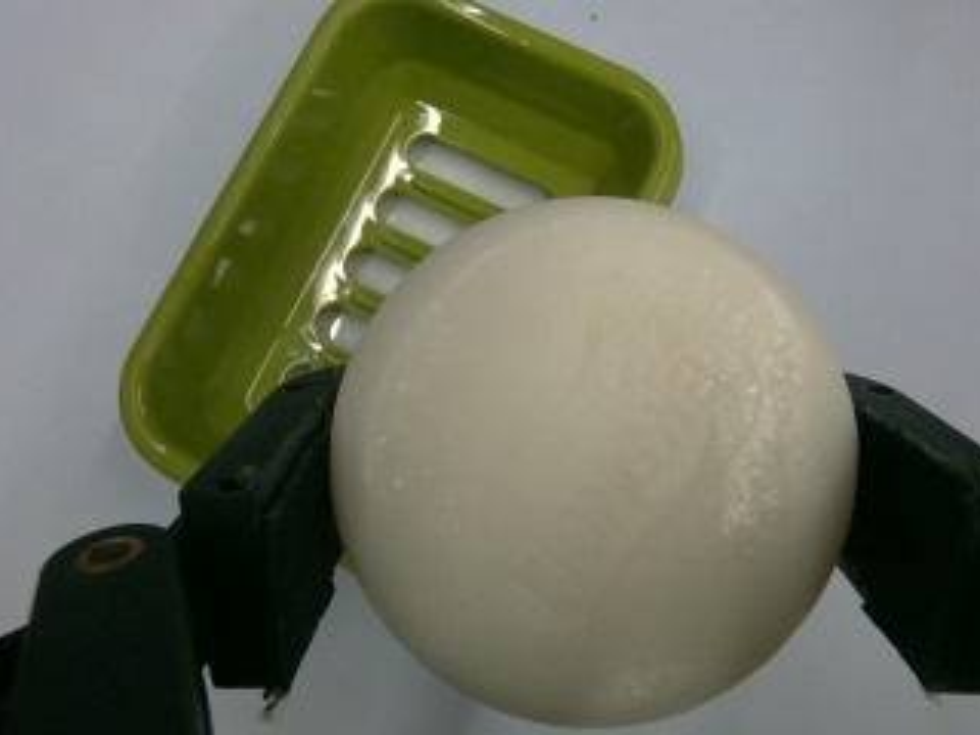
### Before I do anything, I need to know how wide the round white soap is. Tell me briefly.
I'd say 60 mm.

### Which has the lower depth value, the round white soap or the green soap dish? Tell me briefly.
The round white soap sits closer.

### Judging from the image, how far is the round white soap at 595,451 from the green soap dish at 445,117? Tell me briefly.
About 140 mm apart.

